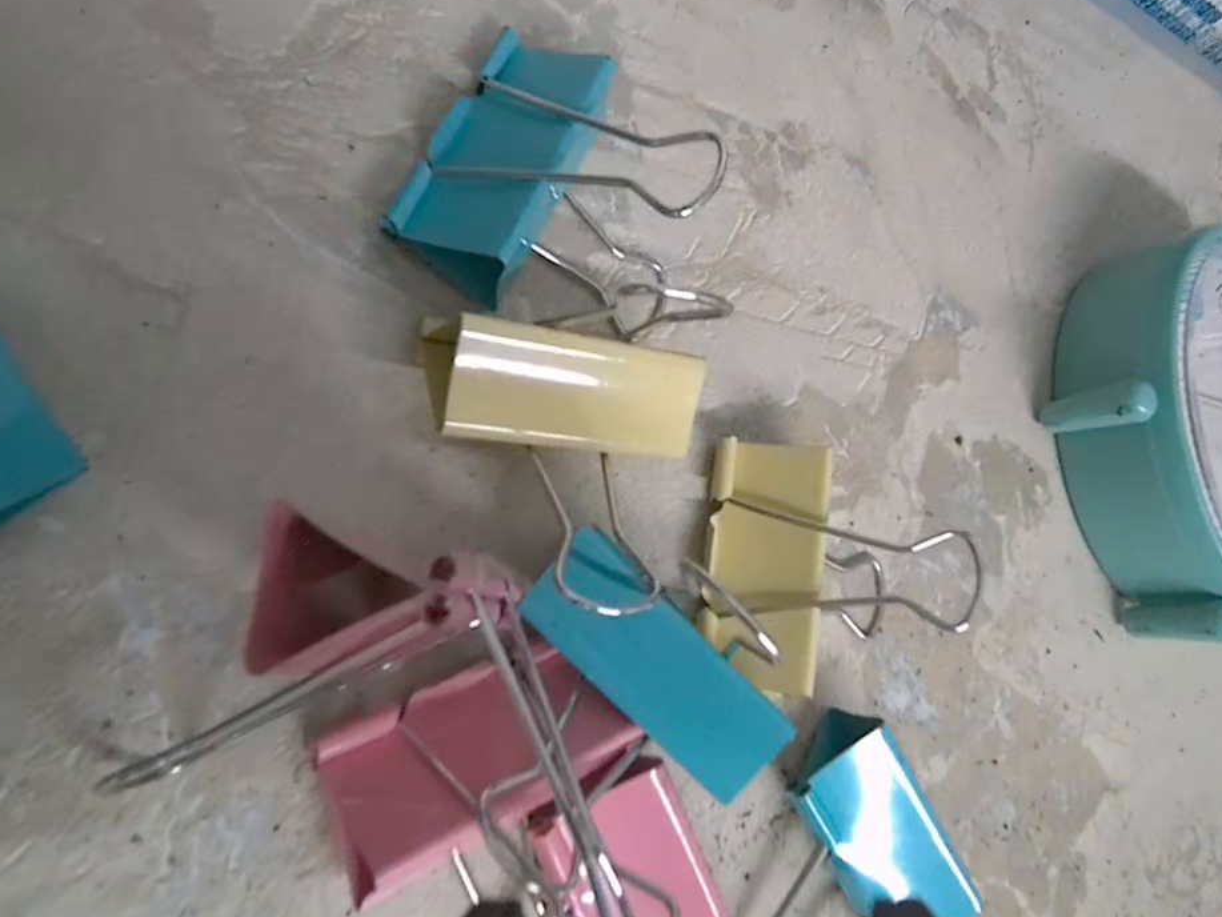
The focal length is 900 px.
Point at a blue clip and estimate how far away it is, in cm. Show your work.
Pixel: (866, 812)
Edges: (829, 857), (928, 803)
Apparent size = sqrt((928 - 829)**2 + (857 - 803)**2) = 113 px
Physical size ~ 2.5 cm
Distance from the camera = focal length * physical size / apparent size = 900 * 2.5 / 113 = 19.9 cm
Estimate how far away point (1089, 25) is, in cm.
34.8
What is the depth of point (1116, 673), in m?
0.284
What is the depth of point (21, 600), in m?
0.129
